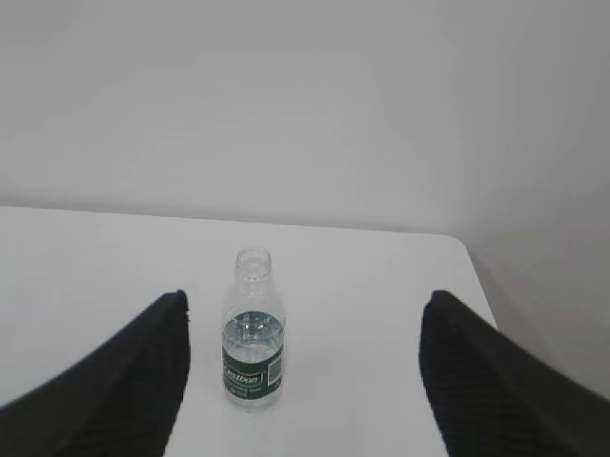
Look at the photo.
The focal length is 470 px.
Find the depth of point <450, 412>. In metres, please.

approximately 0.100 m

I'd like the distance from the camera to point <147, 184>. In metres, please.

approximately 0.700 m

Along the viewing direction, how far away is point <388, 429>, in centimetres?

approximately 43.9 cm

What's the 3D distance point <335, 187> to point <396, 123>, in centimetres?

approximately 13.0 cm

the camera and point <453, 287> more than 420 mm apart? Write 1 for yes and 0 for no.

1

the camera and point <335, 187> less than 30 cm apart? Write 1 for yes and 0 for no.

0

